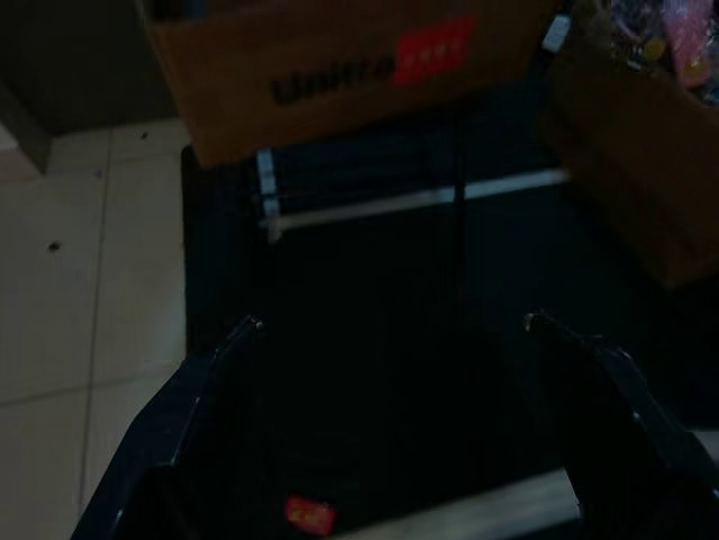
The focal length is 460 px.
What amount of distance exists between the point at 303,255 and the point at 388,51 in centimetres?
53.5

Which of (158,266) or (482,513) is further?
(158,266)

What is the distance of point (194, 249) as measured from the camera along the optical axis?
37.55 inches

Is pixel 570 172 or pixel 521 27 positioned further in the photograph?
pixel 570 172

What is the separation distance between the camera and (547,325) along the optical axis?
0.11 metres

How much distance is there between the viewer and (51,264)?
954mm

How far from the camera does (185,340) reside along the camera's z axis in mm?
863

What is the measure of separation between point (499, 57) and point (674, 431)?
57.1 centimetres

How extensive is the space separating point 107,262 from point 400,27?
790 mm

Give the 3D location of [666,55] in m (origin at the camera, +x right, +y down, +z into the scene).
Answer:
(0.473, -0.334, 0.729)

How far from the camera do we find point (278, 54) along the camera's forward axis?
42.7cm

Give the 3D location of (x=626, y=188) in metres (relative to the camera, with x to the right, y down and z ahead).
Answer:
(0.500, -0.153, 0.888)

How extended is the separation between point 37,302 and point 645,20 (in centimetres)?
121.0

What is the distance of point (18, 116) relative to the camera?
103.2 cm

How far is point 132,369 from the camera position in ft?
2.80

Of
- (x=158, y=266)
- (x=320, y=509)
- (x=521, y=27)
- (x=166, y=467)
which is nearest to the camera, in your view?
(x=166, y=467)

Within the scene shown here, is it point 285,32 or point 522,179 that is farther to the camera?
point 522,179

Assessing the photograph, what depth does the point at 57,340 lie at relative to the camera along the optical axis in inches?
34.69

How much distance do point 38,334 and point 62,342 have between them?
0.05 meters

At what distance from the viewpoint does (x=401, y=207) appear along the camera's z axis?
101.2 cm

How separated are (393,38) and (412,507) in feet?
2.19

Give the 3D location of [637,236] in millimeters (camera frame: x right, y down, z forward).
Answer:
(540, -62, 920)

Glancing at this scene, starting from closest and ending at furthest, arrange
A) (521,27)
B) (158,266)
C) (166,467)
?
(166,467) < (521,27) < (158,266)
